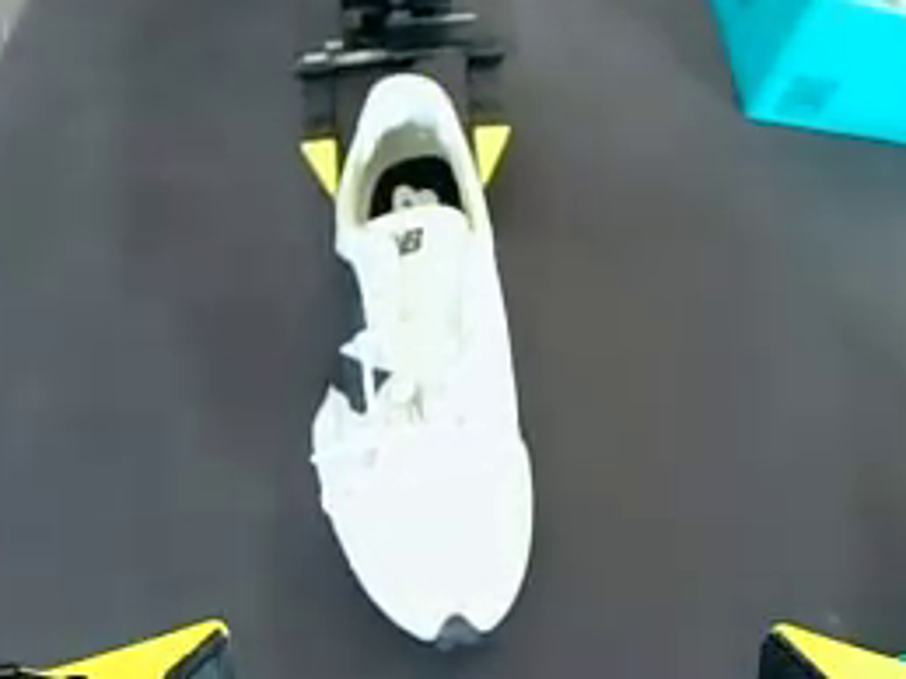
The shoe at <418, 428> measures 0.087 metres across.
